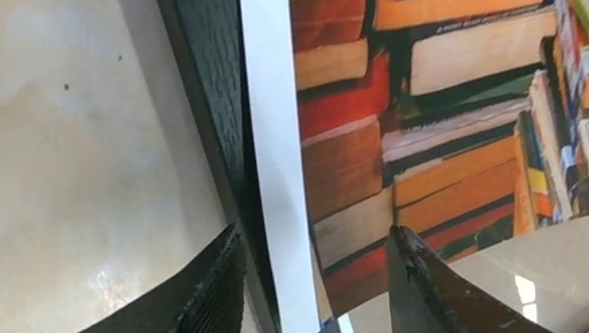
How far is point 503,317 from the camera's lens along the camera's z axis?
0.093m

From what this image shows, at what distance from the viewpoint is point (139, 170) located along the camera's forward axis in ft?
0.559

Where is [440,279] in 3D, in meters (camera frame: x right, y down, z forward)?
(0.028, 0.022, 0.111)

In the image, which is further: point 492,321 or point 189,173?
point 189,173

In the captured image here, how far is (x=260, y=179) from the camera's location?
6.74 inches

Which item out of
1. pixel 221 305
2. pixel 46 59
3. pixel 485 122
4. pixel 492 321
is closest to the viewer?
pixel 492 321

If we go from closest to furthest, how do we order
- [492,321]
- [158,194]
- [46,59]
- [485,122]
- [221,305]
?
[492,321], [221,305], [46,59], [158,194], [485,122]

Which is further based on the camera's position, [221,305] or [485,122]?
[485,122]

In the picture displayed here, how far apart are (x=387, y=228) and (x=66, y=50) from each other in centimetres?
12.2

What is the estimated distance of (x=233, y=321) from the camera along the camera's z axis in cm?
14.4

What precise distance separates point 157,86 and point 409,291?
91mm

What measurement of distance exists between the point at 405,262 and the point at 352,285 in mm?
77

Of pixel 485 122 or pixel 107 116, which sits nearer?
pixel 107 116

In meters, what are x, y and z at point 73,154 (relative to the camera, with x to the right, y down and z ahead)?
(-0.060, -0.003, 0.161)

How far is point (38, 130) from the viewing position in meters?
0.156

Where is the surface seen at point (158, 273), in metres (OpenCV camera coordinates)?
(-0.041, 0.033, 0.179)

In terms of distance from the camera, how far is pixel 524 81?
23.2cm

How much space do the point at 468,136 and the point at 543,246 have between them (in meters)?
0.074

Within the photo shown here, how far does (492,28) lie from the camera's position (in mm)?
218

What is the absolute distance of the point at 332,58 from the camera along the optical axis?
186mm

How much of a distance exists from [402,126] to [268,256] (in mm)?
69

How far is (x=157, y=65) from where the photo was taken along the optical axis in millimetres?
166

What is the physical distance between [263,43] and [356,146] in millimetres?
49
